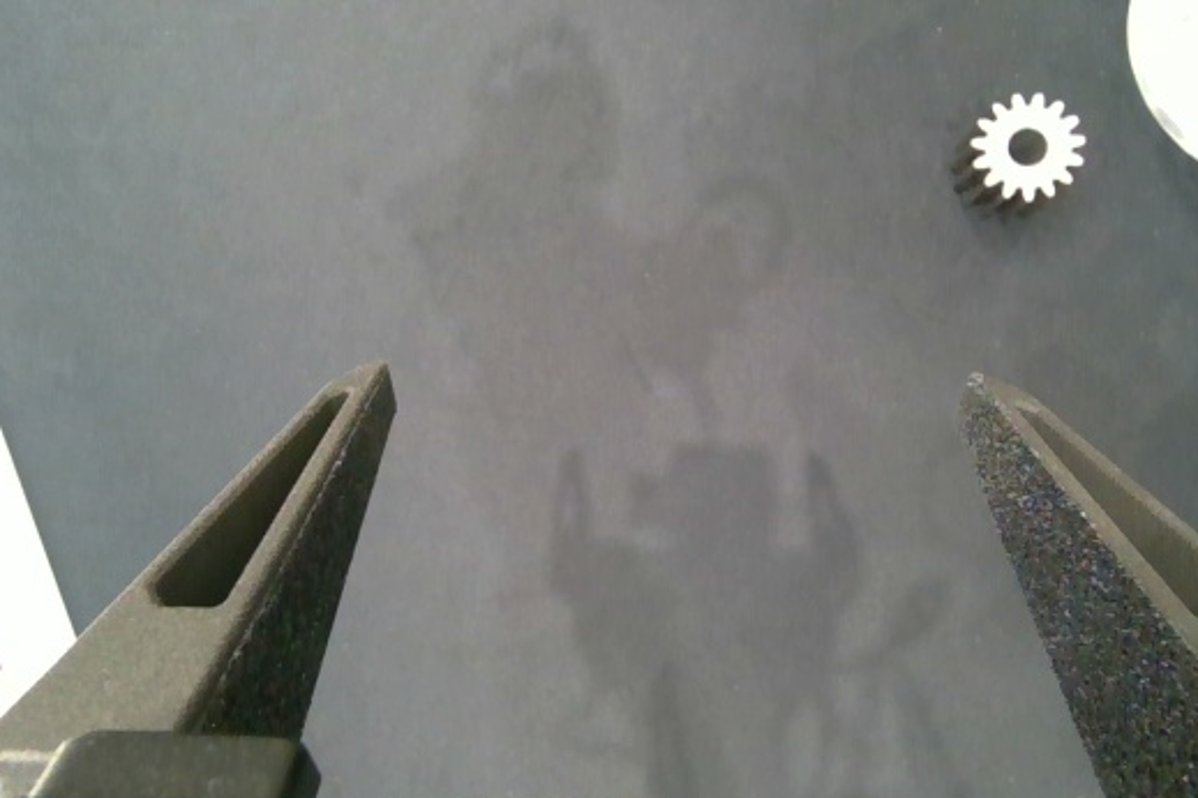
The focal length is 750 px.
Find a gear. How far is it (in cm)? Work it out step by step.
Location: (1021, 157)
Edge pixels: (1013, 95), (1023, 205)
Apparent size = sqrt((1023 - 1013)^2 + (205 - 95)^2) = 110 px
True size ≈ 4.3 cm
Distance = focal length * true size / apparent size = 750 * 4.3 / 110 = 29.3 cm
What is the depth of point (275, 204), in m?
0.341
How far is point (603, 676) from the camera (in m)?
0.329
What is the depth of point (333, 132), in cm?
33.9
